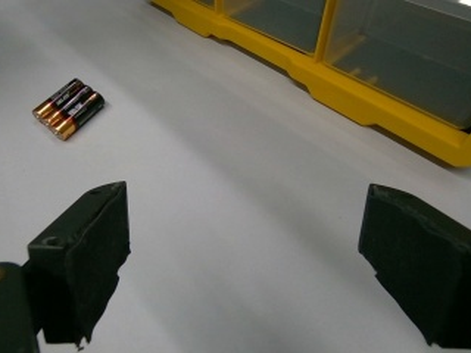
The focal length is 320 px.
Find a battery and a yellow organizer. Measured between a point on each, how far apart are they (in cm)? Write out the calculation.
Battery: pixel (44, 111), depth ≈ 25.9 cm
Yellow organizer: pixel (409, 62), depth ≈ 21.0 cm
Offset across the image ≈ 26.8 cm
Depth offset = 25.9 - 21.0 = 4.9 cm
Total distance = sqrt(offset across the image^2 + depth offset^2) = sqrt(26.8^2 + 4.9^2) = 27.2 cm
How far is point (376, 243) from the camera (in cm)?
9.2
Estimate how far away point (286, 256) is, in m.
0.187
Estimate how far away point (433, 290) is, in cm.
7.2
